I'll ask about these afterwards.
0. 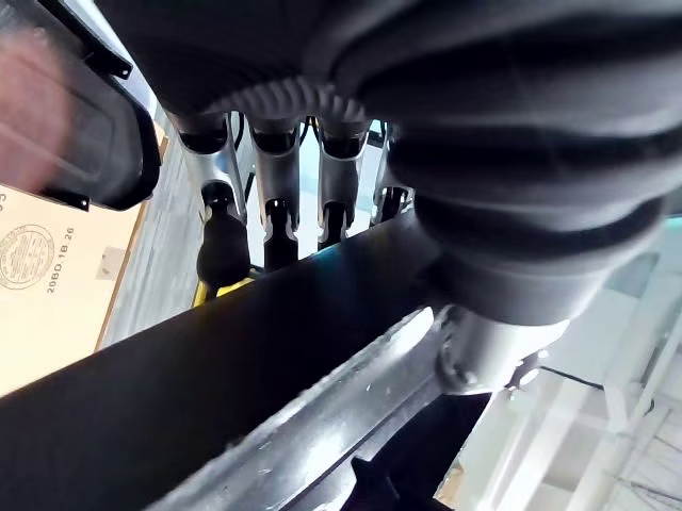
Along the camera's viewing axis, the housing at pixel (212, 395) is 7.4 centimeters out.
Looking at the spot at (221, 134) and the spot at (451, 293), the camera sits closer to the spot at (451, 293).
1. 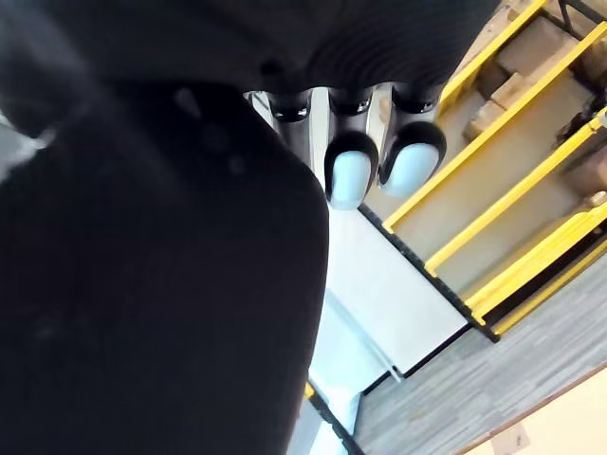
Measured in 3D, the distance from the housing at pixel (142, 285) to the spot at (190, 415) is 2.3 centimeters.
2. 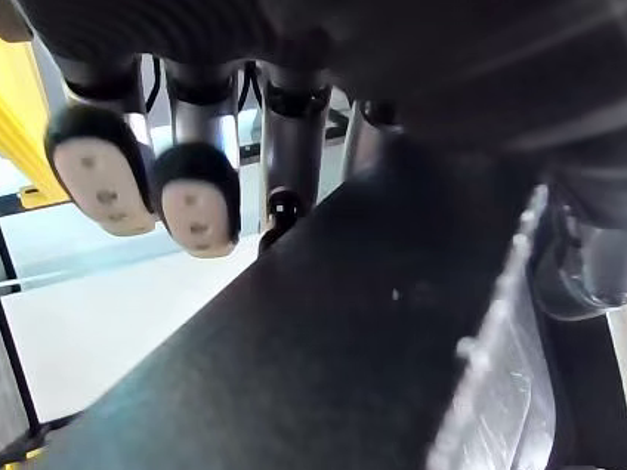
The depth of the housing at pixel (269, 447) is 5.2 centimeters.
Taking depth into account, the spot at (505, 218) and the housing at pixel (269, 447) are 5.7 centimeters apart.
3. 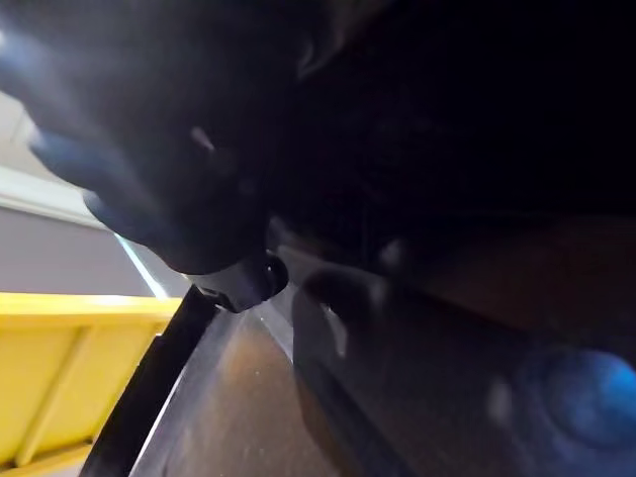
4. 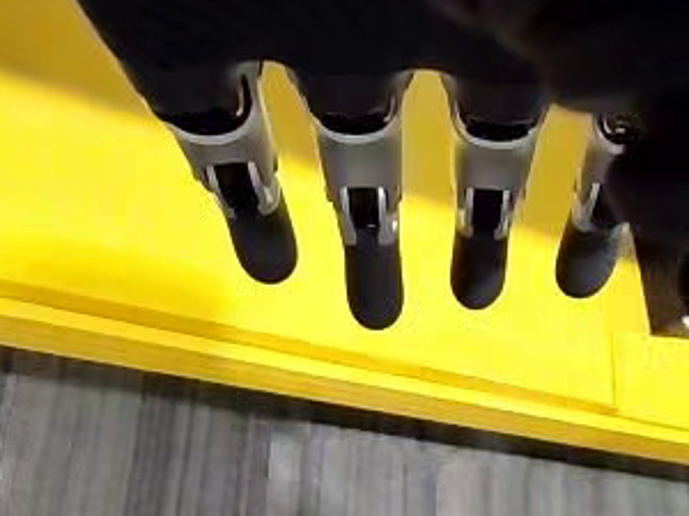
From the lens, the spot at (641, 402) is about 47.0 centimeters away.
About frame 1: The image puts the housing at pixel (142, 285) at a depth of 4.8 centimeters.
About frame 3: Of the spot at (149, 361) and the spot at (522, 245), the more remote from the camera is the spot at (149, 361).
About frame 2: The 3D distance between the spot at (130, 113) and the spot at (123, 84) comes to 0.6 centimeters.
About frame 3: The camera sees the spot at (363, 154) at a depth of 7.8 centimeters.
